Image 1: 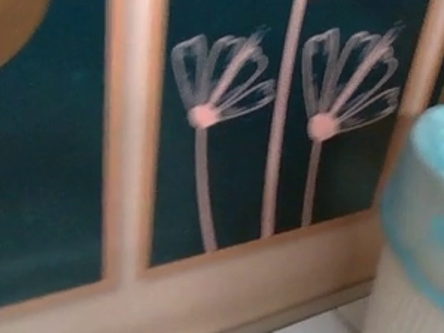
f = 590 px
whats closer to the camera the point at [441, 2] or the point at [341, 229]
The point at [441, 2] is nearer the lens.
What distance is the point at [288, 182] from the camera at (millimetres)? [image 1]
643 millimetres.
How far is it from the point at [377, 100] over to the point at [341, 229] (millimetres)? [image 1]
Just about 180 millimetres.
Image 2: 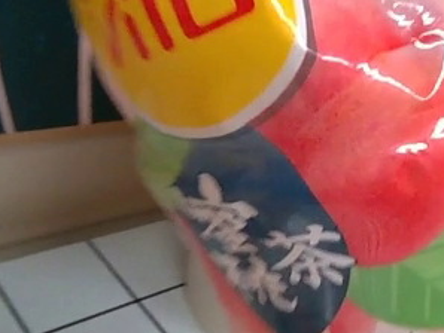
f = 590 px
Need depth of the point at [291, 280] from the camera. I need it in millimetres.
Roughly 95 millimetres.
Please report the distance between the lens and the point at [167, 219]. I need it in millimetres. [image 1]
It's 583 millimetres away.
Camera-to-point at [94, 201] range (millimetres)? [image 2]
It's roughly 665 millimetres from the lens.
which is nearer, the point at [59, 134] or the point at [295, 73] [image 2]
The point at [295, 73], I think.
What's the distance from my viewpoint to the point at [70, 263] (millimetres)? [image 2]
It's 595 millimetres away.
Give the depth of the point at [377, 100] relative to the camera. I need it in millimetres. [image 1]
647 millimetres or so.
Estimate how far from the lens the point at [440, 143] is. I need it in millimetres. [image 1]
The point at [440, 143] sits about 548 millimetres away.
